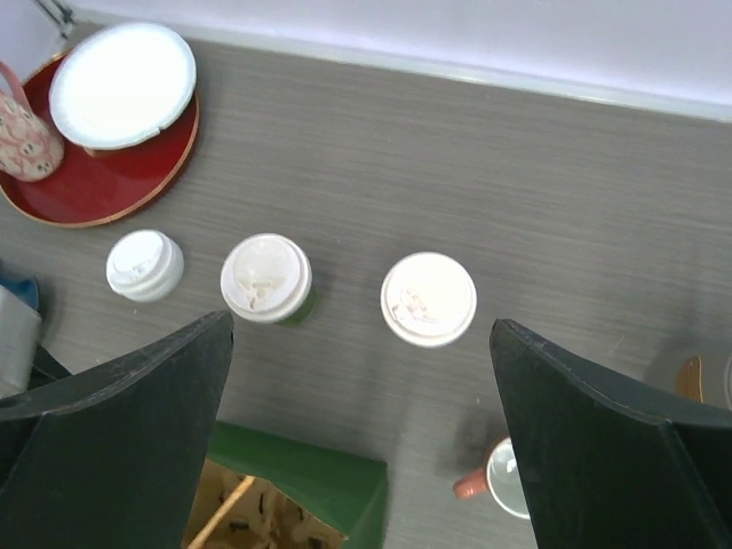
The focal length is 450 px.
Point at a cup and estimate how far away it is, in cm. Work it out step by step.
Position in the image: (268, 288)
Edges: (221, 279), (311, 279)
Apparent size = 311 - 221 = 90 px
Actual size ~ 9.1 cm
Depth = focal length * actual size / apparent size = 450 * 9.1 / 90 = 45.5 cm
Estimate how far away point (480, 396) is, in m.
0.496
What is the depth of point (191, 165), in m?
0.616
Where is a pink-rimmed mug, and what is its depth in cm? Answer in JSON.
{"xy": [31, 148], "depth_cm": 58.0}
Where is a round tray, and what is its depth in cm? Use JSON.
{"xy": [97, 189], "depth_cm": 61.7}
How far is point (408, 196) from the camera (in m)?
0.572
